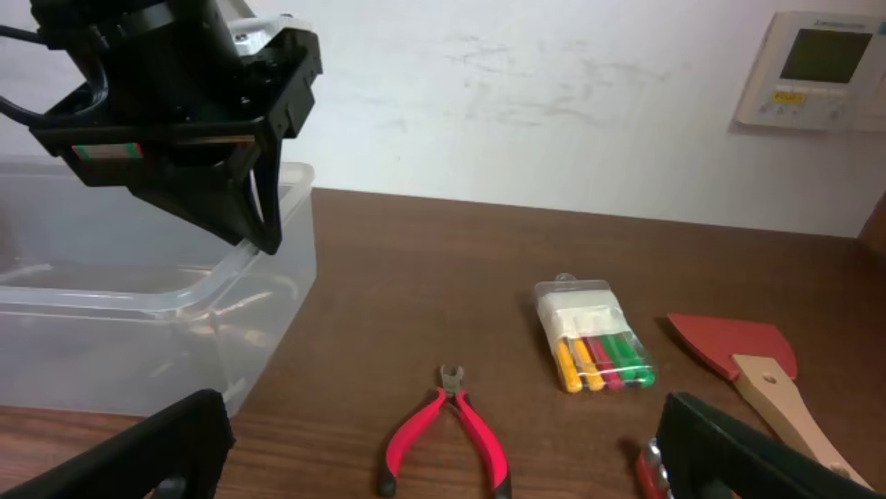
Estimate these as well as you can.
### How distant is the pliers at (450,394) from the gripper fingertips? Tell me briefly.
approx 227 millimetres

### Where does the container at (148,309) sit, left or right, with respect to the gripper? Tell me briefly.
Hmm, left.

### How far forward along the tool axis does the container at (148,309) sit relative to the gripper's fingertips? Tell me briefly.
Around 112 millimetres forward.

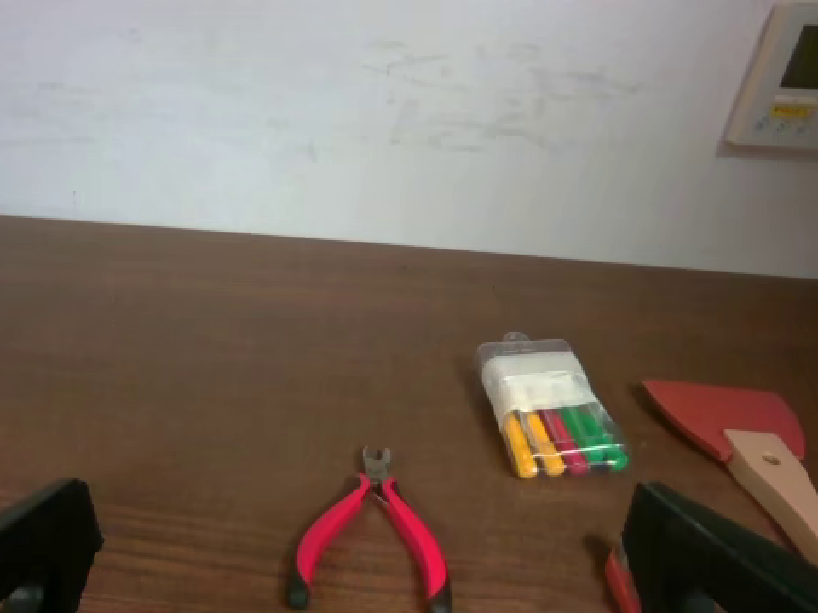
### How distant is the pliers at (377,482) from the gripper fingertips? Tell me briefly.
approx 224 millimetres

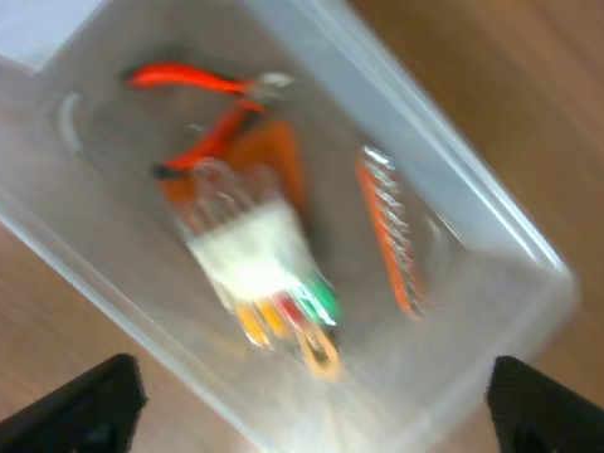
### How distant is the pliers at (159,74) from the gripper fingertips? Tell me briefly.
approx 246 millimetres

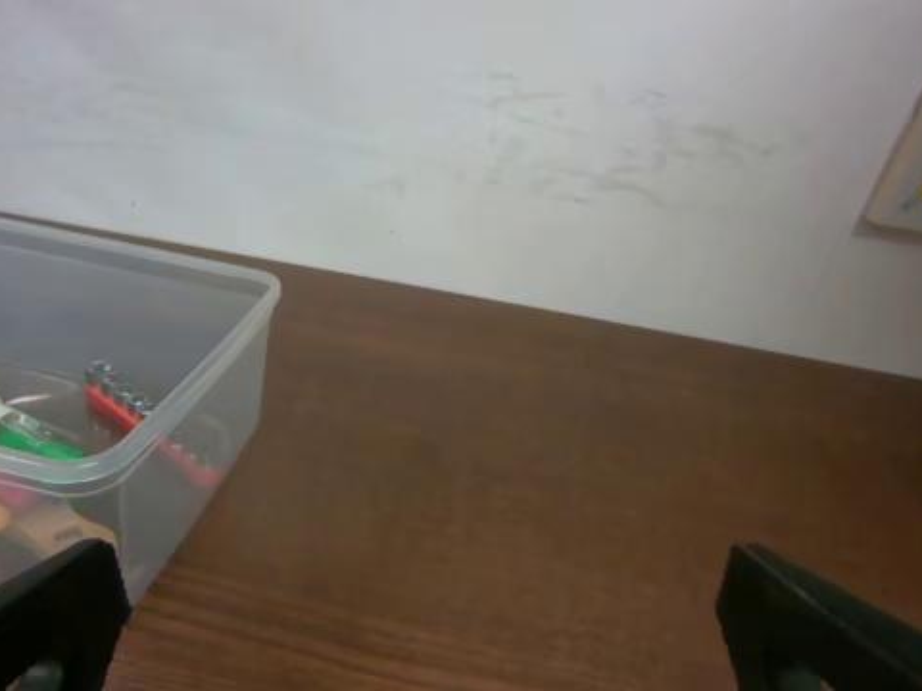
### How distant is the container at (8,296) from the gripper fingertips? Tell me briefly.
approx 401 millimetres

